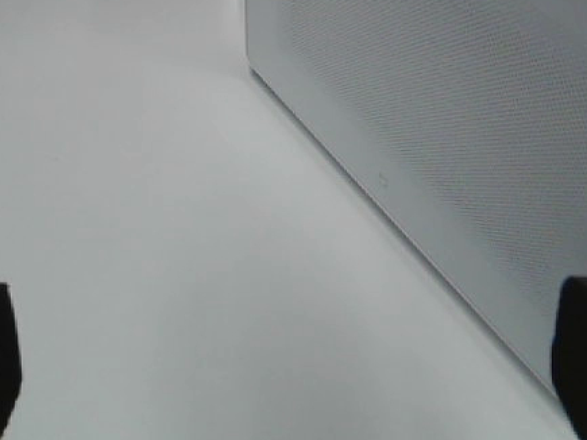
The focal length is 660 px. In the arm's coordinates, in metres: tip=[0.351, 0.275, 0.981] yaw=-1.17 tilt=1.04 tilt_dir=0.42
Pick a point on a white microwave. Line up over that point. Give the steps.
White microwave: at (491, 33)
Spot straight below the gripper: below the image
Offset right in the image ≈ 0.087 m
Offset up in the image ≈ 0.172 m
Image right, in the arm's axes = (cos(yaw), sin(yaw)) = (cos(-1.17), sin(-1.17)) = (0.390, -0.921)
Image up, in the arm's axes = (-sin(yaw), cos(yaw)) = (0.921, 0.390)
Move = offset right · image right + offset up · image up = 0.087 · (0.390, -0.921) + 0.172 · (0.921, 0.390) = (0.192, -0.013) m
Goal = tip + move = (0.351, 0.275) + (0.192, -0.013) = (0.543, 0.262) m
Length of the move = √(0.192² + (-0.013)²) = 0.192 m
Already lined up (within 0.02 m)? 0.192 ≥ 0.02, so no
